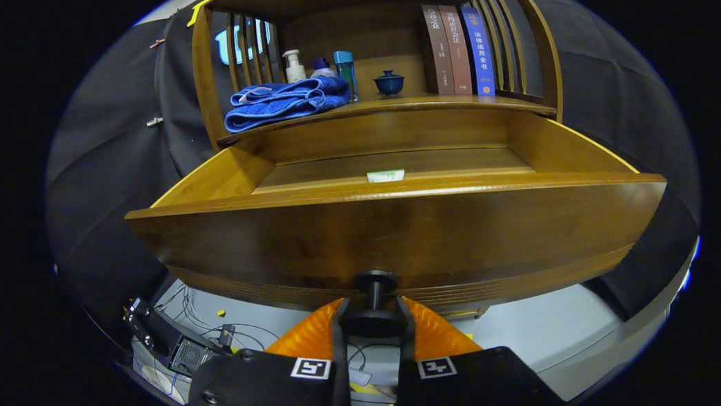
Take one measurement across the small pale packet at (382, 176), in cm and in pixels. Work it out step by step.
Actual size: about 5.2 cm
Endpoints: (367, 178), (404, 174)
Size in the image = sqrt((404 - 367)^2 + (178 - 174)^2) = 37 px
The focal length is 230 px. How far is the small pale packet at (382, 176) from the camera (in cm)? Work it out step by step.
Depth = focal length * actual size / size in the image = 230 * 5.2 / 37 = 32.3 cm
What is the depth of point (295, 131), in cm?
38.3
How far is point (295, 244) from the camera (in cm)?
12.6
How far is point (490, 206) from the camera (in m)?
0.106
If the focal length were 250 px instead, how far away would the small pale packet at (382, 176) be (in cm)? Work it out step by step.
Depth = focal length * actual size / size in the image = 250 * 5.2 / 37 = 35.1 cm
